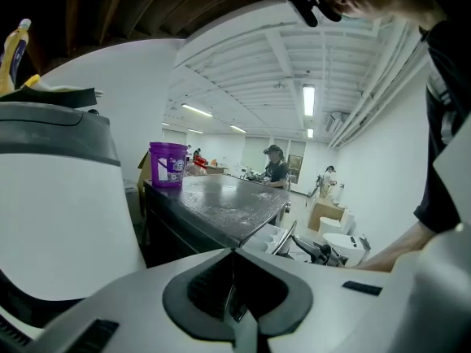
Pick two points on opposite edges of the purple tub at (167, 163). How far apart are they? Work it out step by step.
Physical span: about 13.8 cm
Opposite edges: (150, 165), (185, 165)
Span in the image = 185 - 150 = 35 px
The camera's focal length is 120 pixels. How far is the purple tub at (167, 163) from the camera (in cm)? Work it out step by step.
Distance from the camera = focal length * physical span / span in the image = 120 * 13.8 / 35 = 47.3 cm
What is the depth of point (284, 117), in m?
3.544
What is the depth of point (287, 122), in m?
3.909
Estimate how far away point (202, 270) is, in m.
0.068
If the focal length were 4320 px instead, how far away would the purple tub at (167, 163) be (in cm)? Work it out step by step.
Distance from the camera = focal length * physical span / span in the image = 4320 * 13.8 / 35 = 1703.3 cm
